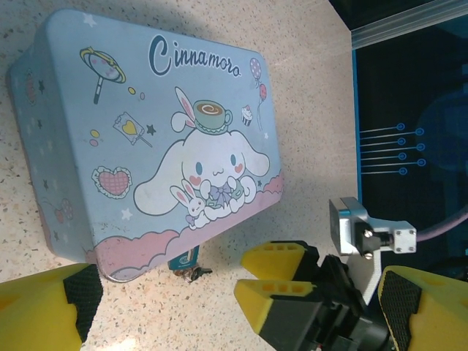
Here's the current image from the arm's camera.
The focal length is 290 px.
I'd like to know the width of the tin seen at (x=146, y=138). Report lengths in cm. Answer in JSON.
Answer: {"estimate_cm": 12.7}
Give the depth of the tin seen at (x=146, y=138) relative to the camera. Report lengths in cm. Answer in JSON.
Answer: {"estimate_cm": 15.1}
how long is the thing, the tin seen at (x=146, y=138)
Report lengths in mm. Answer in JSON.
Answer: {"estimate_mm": 184}
